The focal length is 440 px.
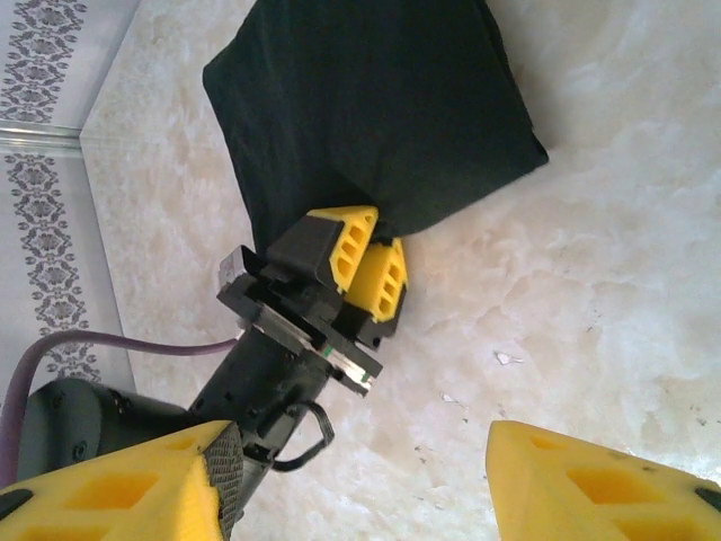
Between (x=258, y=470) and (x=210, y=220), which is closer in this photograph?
(x=258, y=470)

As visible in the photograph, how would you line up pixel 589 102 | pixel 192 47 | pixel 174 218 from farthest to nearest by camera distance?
1. pixel 174 218
2. pixel 192 47
3. pixel 589 102

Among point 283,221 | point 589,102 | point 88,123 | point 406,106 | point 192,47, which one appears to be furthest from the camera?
point 88,123

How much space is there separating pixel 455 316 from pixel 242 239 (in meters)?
0.243

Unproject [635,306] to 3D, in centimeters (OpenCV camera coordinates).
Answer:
(12.8, 1.4, 20.5)

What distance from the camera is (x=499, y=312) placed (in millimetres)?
254

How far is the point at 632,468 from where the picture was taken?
2.71 inches

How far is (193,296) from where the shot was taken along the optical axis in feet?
1.732

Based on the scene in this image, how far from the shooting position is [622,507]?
5.9cm

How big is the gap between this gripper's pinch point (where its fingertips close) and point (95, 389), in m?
0.128

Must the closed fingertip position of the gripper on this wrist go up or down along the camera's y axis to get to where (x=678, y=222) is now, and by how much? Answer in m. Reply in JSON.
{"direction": "up", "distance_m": 0.058}

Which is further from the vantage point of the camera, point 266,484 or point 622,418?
point 266,484

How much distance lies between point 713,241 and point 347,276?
0.166m

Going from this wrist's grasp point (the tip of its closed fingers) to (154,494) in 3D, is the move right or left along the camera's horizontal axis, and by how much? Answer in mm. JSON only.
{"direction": "left", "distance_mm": 30}

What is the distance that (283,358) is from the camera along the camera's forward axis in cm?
22.9

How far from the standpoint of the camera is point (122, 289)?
2.329 ft

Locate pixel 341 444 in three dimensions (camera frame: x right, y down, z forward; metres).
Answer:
(-0.016, 0.141, 0.368)

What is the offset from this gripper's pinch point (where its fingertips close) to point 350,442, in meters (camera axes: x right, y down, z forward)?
(-0.009, 0.100, 0.266)

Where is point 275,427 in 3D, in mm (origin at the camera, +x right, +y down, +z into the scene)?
(-44, 79, 230)

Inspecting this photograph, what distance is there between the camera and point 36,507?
0.197 feet

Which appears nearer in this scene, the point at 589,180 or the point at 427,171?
the point at 589,180

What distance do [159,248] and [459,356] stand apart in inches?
17.99

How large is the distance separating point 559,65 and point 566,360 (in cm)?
14.8

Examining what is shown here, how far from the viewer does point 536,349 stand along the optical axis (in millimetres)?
241

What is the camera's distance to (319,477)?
15.55 inches

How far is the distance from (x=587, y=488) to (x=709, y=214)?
0.545ft

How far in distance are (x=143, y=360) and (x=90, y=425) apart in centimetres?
57.4
